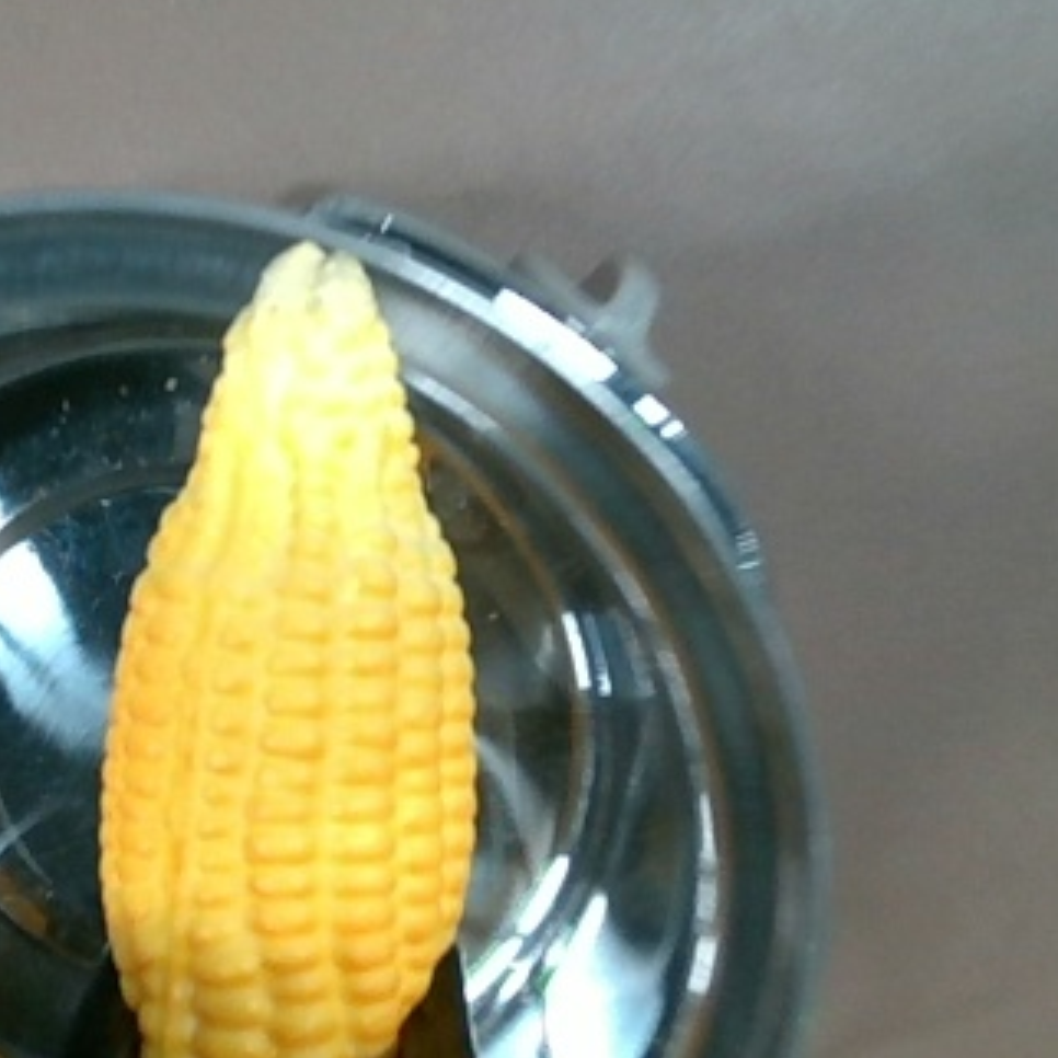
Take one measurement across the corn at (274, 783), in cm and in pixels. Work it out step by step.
Physical size ≈ 4.1 cm
Edges: (103, 783), (471, 783)
Apparent size = 471 − 103 = 368 px
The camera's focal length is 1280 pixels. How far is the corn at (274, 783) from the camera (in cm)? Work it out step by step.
Depth = focal length × physical size / apparent size = 1280 × 4.1 / 368 = 14.3 cm
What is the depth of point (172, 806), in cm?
13.6
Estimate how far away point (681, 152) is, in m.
0.318
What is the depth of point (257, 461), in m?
0.140
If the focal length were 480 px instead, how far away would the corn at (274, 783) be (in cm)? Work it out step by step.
Depth = focal length × physical size / apparent size = 480 × 4.1 / 368 = 5.3 cm
